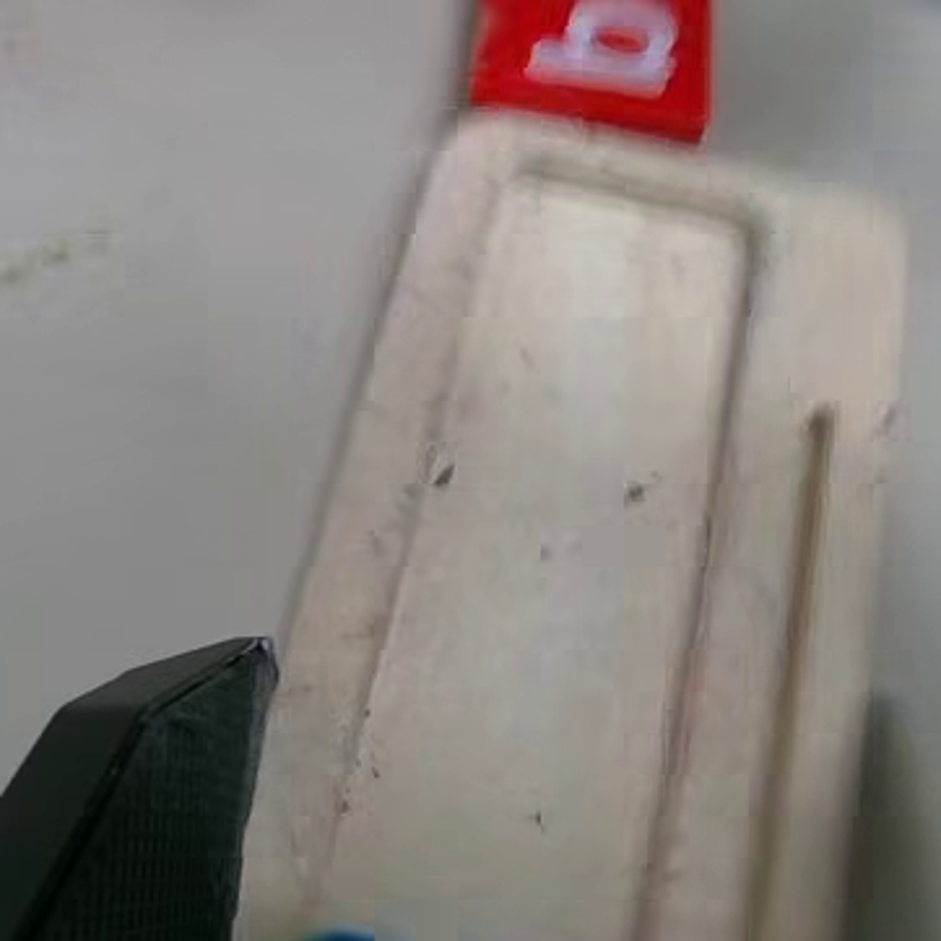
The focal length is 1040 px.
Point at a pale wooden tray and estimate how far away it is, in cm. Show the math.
Location: (560, 752)
Edge pixels: (286, 669), (860, 723)
Span in pixels = √((860 − 286)² + (723 − 669)²) = 577 px
Physical span ≈ 6.3 cm
Distance = focal length × physical span / span in pixels = 1040 × 6.3 / 577 = 11.4 cm
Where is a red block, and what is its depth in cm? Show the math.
Location: (612, 55)
Edge pixels: (475, 56), (709, 64)
Span in pixels = √((709 − 475)² + (64 − 56)²) = 234 px
Physical span ≈ 3.1 cm
Distance = focal length × physical span / span in pixels = 1040 × 3.1 / 234 = 13.8 cm
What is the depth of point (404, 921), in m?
0.104
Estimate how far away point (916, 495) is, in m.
0.125
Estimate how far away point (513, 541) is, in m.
0.117
